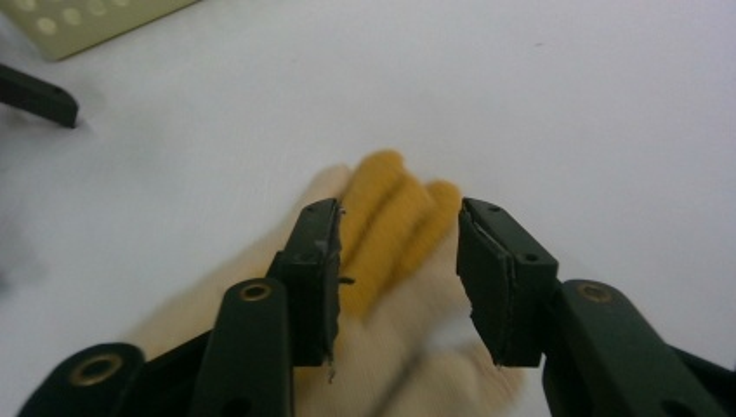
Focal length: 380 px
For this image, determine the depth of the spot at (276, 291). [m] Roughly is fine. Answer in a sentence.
The distance from the camera to the spot at (276, 291) is 0.07 m.
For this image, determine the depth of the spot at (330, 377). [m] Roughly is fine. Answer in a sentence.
The distance from the camera to the spot at (330, 377) is 0.12 m.
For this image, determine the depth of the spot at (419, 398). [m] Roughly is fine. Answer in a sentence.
The distance from the camera to the spot at (419, 398) is 0.12 m.
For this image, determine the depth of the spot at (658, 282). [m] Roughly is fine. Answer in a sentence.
The distance from the camera to the spot at (658, 282) is 0.15 m.
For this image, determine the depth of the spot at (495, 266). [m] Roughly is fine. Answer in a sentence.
The distance from the camera to the spot at (495, 266) is 0.08 m.
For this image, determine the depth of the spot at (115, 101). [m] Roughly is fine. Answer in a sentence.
The distance from the camera to the spot at (115, 101) is 0.23 m.
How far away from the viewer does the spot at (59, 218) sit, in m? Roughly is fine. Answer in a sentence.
The spot at (59, 218) sits 0.19 m from the camera.
